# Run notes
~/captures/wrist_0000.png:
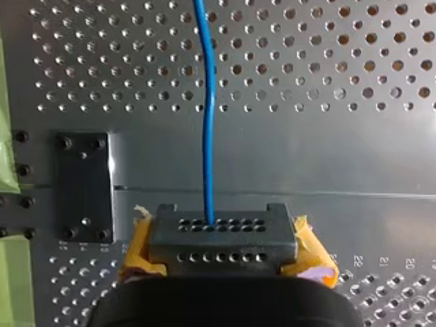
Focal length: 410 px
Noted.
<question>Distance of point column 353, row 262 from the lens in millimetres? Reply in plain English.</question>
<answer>I'd estimate 336 mm.</answer>
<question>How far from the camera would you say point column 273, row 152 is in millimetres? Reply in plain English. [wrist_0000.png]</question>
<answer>Roughly 333 mm from the viewpoint.</answer>
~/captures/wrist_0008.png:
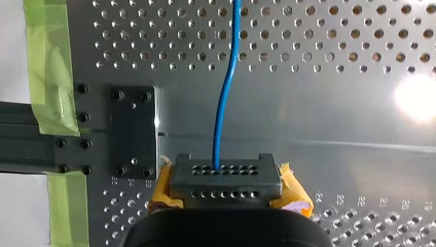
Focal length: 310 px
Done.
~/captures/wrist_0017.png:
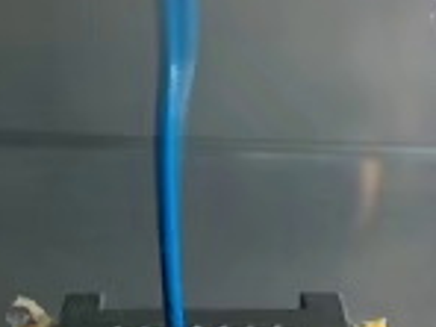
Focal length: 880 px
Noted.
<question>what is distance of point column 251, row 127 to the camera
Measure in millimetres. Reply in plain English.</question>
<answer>The depth is 233 mm.</answer>
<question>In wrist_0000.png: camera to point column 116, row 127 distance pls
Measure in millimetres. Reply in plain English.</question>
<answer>350 mm, roughly.</answer>
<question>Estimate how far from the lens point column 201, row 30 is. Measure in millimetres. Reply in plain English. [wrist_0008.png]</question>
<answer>It's about 300 mm away.</answer>
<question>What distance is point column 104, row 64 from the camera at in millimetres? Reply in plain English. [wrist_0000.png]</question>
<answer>Approximately 344 mm.</answer>
